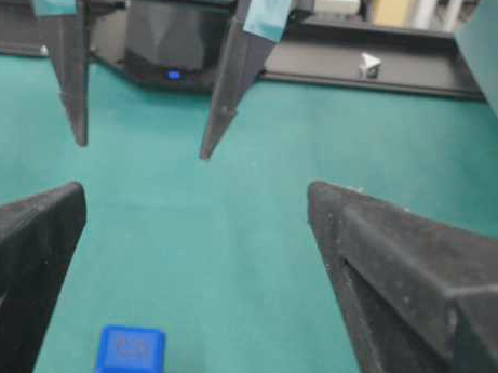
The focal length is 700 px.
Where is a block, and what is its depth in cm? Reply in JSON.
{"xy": [131, 364], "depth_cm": 40.3}
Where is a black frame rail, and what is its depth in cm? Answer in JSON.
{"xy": [385, 75], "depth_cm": 81.9}
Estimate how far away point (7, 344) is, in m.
0.122
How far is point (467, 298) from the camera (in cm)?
8.5
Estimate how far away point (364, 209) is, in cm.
12.7
